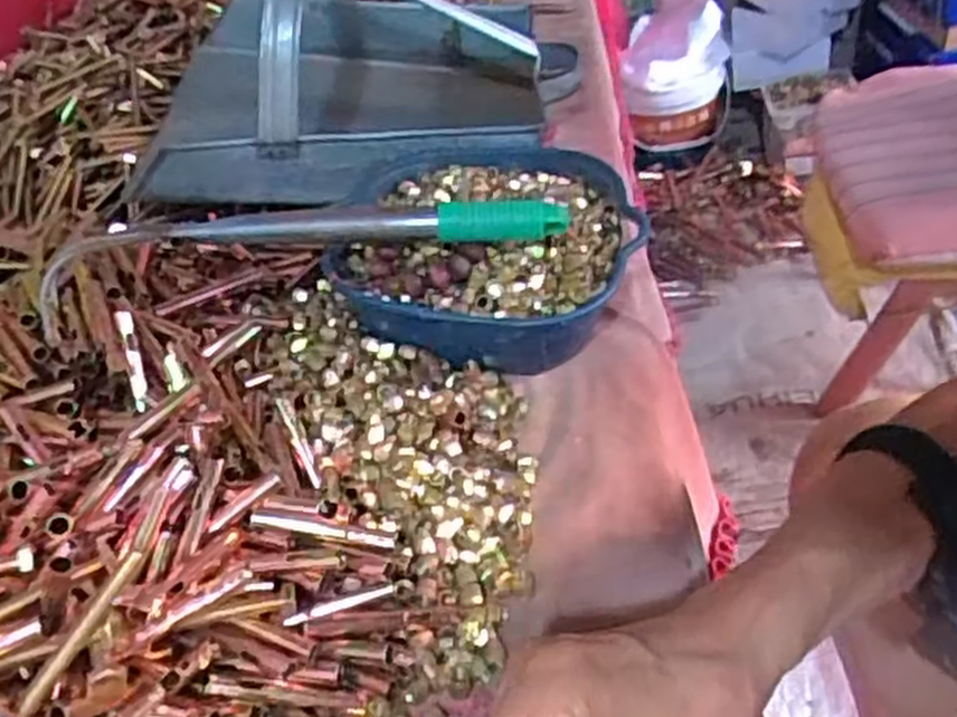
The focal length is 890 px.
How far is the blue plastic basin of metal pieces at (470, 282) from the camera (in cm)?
68.8
